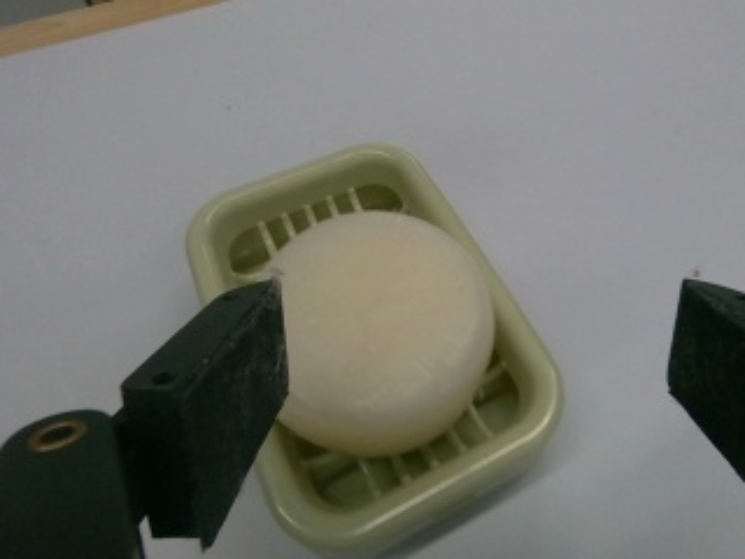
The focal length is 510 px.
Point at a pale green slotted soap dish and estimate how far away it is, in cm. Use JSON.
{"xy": [536, 385], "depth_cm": 14.1}
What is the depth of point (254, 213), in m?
0.178
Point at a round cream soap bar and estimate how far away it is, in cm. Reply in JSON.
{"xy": [378, 324], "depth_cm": 13.2}
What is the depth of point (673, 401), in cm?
16.9
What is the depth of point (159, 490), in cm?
6.6
